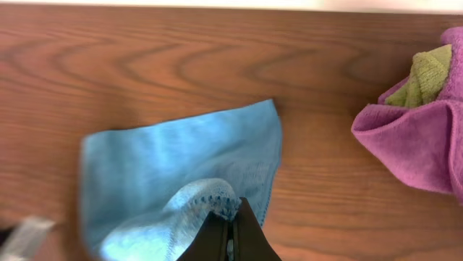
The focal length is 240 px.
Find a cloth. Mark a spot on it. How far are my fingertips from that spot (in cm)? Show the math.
Where the fingertips would meet: at (228, 215), depth ≈ 9.5 cm
Cloth: at (171, 170), depth ≈ 31.6 cm
Ahead = object depth − fingertip depth = 31.6 − 9.5 = 22.1 cm
Right of the fingertips ≈ -7.8 cm
Down from the fingertips ≈ 2.0 cm
Straight-line distance = √(ahead² + right² + down²) = √(22.1² + (-7.8)² + 2.0²) = 23.5 cm
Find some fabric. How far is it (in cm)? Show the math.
Location: (418, 93)
Edges: (406, 106), (445, 46)
Apparent span = √((445 − 406)² + (106 − 46)²) = 72 px
Actual span ≈ 7.3 cm
Distance from the camera = focal length × actual span ÷ apparent span = 240 × 7.3 ÷ 72 = 24.3 cm
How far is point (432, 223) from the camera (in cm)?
27.6
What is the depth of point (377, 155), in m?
0.262
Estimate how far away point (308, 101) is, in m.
0.320
